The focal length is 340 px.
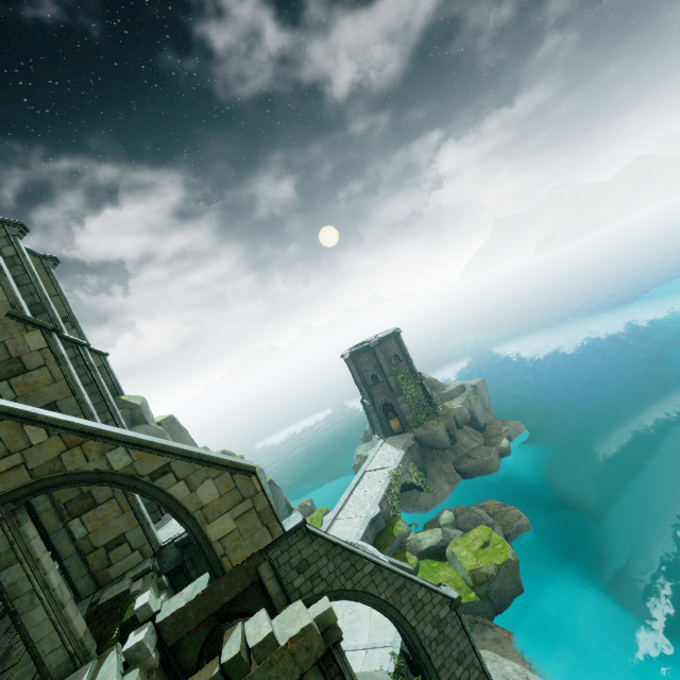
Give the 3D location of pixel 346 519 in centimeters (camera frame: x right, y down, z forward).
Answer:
(50, 1300, 2469)

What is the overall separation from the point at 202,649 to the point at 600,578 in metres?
25.3

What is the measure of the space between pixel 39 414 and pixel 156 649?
6.84m

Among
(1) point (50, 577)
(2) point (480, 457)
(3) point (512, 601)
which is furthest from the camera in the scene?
(2) point (480, 457)

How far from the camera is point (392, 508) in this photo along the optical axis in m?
25.2

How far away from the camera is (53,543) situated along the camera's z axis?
38.0 ft

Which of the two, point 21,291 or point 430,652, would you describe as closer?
point 430,652

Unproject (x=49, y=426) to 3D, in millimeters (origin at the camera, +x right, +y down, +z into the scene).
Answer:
(-7485, 2231, 8758)

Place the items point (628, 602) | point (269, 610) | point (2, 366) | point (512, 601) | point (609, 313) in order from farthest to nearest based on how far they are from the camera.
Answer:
point (609, 313), point (628, 602), point (512, 601), point (2, 366), point (269, 610)

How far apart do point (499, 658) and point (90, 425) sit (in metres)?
20.2

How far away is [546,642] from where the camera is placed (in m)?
16.9

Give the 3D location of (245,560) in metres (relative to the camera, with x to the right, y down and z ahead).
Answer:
(-2.79, 6.55, 10.10)

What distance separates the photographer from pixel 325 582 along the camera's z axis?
11.0 m

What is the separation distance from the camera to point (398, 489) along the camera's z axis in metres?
27.2

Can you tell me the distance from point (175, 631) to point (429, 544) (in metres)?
16.7

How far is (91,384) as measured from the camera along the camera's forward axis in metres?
16.2

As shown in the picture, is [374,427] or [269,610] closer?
[269,610]

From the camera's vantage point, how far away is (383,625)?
1512cm

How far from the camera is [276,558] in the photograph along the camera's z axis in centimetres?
1048

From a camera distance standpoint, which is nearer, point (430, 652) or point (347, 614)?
point (430, 652)

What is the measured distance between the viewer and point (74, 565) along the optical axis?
11.7 meters

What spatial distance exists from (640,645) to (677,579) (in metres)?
9.32

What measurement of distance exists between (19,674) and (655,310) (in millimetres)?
79412
